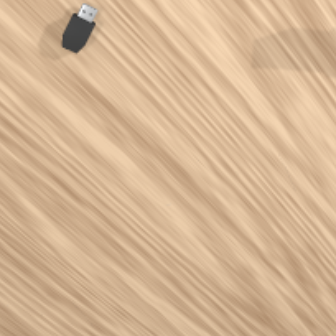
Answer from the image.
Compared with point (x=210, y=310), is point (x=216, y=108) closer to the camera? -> Yep.
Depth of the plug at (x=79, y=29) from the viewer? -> 24.6 cm.
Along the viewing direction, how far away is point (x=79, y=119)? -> 27.7 cm.
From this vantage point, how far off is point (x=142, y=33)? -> 25.7 cm.
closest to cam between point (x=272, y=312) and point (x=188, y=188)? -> Point (x=188, y=188).
